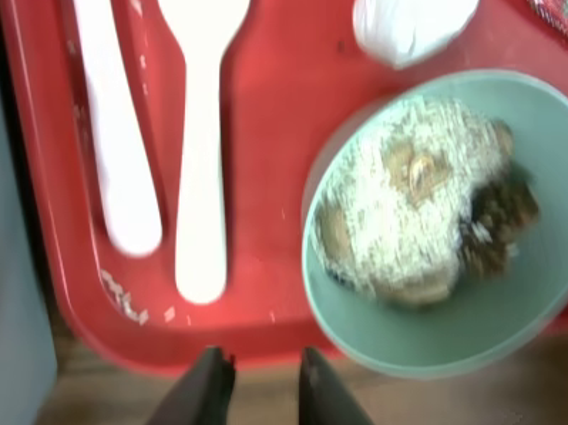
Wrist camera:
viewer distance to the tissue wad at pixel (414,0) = 15.0 cm
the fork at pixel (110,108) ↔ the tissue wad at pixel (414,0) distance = 11.3 cm
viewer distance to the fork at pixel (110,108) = 16.9 cm
